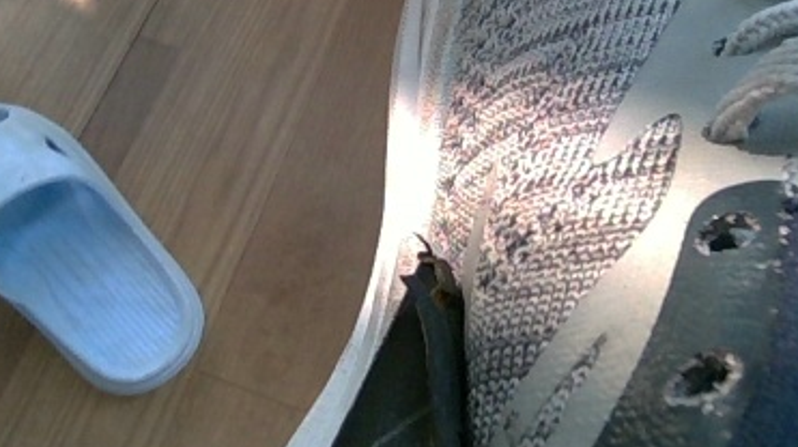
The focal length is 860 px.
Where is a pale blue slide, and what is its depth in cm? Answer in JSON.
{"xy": [7, 190], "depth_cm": 54.0}
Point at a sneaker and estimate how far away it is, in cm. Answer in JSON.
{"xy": [730, 136], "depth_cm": 7.5}
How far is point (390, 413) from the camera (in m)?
0.070
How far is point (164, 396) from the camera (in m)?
0.521
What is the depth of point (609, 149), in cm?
8.2
